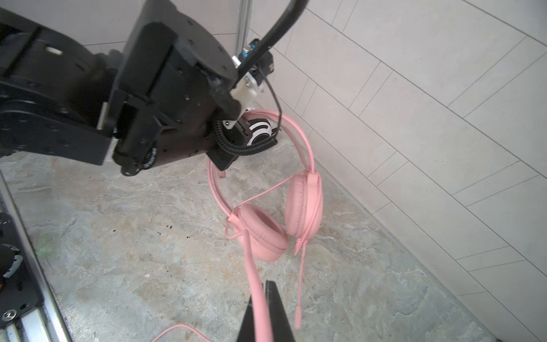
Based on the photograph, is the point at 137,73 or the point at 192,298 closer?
the point at 137,73

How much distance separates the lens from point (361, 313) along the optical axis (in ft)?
1.54

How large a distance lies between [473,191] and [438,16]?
0.36 metres

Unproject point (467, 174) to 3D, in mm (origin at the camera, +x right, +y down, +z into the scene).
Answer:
(469, -21, 441)

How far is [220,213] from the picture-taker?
50.5 centimetres

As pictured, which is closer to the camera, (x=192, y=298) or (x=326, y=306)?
(x=192, y=298)

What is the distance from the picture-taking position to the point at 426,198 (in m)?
0.52

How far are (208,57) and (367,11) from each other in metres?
0.50

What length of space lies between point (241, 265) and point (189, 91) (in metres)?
0.40

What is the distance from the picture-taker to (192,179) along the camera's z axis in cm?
53.5

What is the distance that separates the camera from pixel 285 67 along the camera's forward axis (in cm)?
65.9

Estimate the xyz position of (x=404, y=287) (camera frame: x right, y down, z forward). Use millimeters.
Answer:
(395, 268, 535)

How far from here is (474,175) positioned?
0.43 metres

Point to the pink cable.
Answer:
[253,275]

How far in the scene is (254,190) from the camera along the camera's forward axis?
1.868 feet

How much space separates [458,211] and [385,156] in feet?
0.68

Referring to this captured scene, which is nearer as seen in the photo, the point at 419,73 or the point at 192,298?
the point at 192,298

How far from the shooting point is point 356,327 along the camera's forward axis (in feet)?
1.48
